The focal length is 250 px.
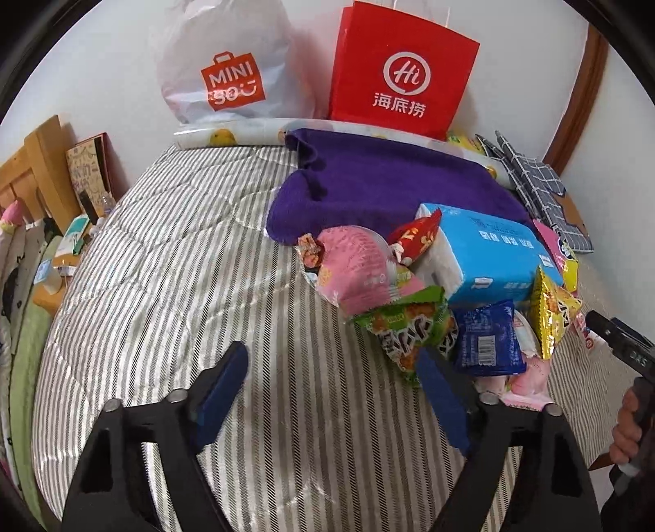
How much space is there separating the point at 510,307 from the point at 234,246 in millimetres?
235

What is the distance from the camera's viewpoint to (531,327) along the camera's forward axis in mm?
162

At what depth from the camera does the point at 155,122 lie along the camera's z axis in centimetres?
39.6

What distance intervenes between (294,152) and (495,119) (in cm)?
53.8

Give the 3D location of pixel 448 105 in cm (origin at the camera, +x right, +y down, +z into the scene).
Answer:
(21.3, -32.0, 34.9)

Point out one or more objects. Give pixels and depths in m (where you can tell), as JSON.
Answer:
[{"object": "green snack packet", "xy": [405, 327], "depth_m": 0.141}, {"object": "wooden headboard", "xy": [33, 172]}, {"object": "small red packet", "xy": [416, 237], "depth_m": 0.166}, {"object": "red paper bag", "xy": [401, 74], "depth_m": 0.311}, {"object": "white plastic shopping bag", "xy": [229, 70]}, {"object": "light blue box", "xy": [491, 254], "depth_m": 0.166}]

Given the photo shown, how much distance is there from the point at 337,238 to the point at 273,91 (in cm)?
30.9

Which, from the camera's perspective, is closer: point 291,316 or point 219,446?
point 219,446

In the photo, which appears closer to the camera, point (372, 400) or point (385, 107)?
point (372, 400)

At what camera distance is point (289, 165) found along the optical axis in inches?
12.68

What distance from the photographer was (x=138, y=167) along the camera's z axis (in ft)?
1.557

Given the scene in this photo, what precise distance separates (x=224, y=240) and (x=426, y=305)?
0.179 m

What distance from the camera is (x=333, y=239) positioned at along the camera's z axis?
6.42 inches

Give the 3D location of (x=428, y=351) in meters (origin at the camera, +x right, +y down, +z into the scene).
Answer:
(0.040, 0.031, 0.099)

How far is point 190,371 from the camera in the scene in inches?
5.43

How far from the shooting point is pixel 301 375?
152 millimetres

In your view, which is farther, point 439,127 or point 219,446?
point 439,127

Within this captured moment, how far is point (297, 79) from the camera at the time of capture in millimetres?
304
